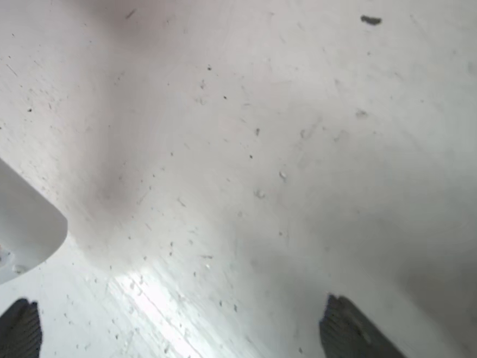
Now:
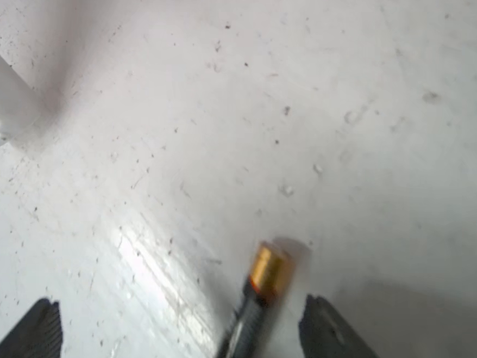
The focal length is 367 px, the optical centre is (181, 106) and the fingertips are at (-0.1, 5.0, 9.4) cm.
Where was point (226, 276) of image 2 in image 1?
[217, 268]
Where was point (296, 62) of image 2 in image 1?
[263, 94]
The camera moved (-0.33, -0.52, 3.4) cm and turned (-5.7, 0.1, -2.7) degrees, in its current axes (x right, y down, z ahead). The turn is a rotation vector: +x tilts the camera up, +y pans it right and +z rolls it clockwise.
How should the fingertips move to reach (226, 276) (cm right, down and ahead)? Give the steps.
Same point in image 1: (217, 268)
Lens distortion: small
With the camera's turn undone = (217, 268) rotated by (5.7, -0.1, 2.7) degrees = (208, 227)
Shift in y = 227 - 276 = -49 px
Pixels from centre = 227 - 106 = 121 px
Depth = (focal length × move down - pixels from centre × move ahead) / shift = (367 × (-0.52) - 121 × 3.4) / (-49) = (-190.84 - 411.4) / (-49) = -602.24 / (-49) = 12.3 cm
Right of the camera ≈ 1.5 cm
Down from the camera ≈ 5.3 cm
Offset = (right, down, depth) - fingertips = (1.5, 5.3, 12.3) - (-0.1, 5.0, 9.4) = (1.6, 0.3, 2.9) cm
If I closed now, would that point be between the fingertips? no
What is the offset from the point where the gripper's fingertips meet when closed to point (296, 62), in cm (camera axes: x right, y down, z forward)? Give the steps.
Same point in image 1: (263, 94)
Lens distortion: small
With the camera's turn undone = (263, 94) rotated by (5.7, -0.1, 2.7) degrees = (264, 61)
Shift in x = 264 - 296 = -32 px
Pixels from centre = 264 - 181 = 83 px
Depth = (focal length × move right - pixels from centre × move ahead) / shift = (367 × (-0.33) - 83 × 3.4) / (-32) = (-121.11 - 282.2) / (-32) = -403.31 / (-32) = 12.6 cm
Right of the camera = (x - centre x) × depth / focal length = (296 - 181) × 12.6 / 367 = 3.9 cm
Down from the camera = (y - centre y) × depth / focal length = (62 - 106) × 12.6 / 367 = -1.5 cm
Offset = (right, down, depth) - fingertips = (3.9, -1.5, 12.6) - (-0.1, 5.0, 9.4) = (4.0, -6.5, 3.2) cm
If I closed now, would that point be between the fingertips? no
